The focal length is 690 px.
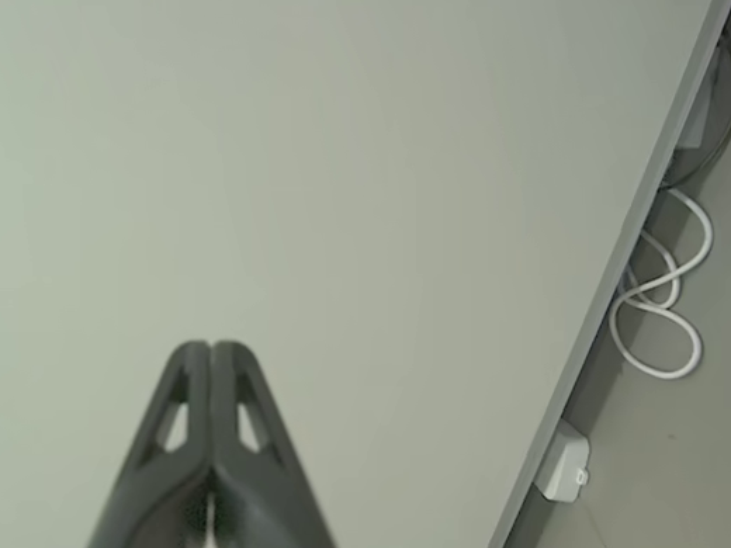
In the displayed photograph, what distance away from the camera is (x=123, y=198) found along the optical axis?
688 mm

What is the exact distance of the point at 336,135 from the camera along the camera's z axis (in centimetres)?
70.3

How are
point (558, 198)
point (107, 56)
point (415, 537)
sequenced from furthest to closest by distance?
point (415, 537)
point (558, 198)
point (107, 56)

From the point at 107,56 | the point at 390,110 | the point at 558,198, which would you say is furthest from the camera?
the point at 558,198

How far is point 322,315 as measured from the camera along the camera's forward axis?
0.791 metres

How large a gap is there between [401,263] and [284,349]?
16.6cm

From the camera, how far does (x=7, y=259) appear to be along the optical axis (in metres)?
0.691

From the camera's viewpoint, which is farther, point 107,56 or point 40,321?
point 40,321

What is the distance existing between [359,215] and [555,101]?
0.216 metres

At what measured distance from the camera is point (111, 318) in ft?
2.442

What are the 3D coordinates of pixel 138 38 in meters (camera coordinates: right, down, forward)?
(-0.210, -0.220, 0.626)

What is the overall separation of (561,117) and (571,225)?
11.9cm

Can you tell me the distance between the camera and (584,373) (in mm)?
988

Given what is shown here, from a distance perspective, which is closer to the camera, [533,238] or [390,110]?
[390,110]

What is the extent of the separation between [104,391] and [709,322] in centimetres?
66.4

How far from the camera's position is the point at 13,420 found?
780mm

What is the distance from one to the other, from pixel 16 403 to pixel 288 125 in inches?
18.43

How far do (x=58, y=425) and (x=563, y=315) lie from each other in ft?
2.025

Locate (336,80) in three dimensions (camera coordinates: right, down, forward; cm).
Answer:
(-3.0, -18.4, 68.1)

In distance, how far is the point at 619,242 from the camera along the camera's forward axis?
2.676 feet

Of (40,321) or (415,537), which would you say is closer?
(40,321)

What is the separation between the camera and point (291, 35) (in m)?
0.654

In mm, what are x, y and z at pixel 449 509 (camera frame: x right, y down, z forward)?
(112, 323, 962)
